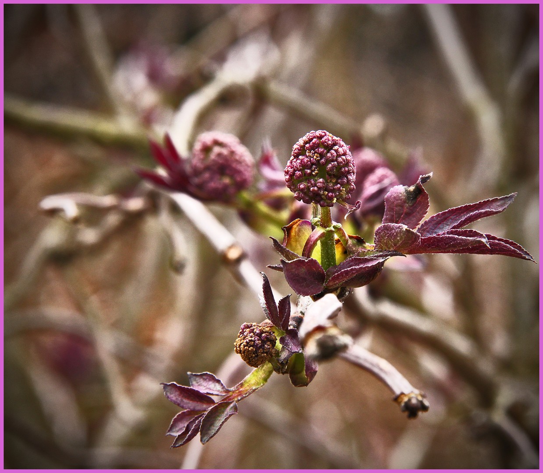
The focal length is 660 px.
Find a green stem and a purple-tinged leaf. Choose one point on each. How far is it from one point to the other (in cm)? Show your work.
Green stem: at (327, 240), depth ≈ 16.9 cm
Purple-tinged leaf: at (464, 215), depth ≈ 17.6 cm
Difference across the image ≈ 3.8 cm
Depth difference = 17.6 − 16.9 = 0.7 cm
Total distance = √(difference across the image² + depth difference²) = √(3.8² + 0.7²) = 3.9 cm
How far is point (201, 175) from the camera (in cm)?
23.0
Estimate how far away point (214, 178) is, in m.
0.229
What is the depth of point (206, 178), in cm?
22.9
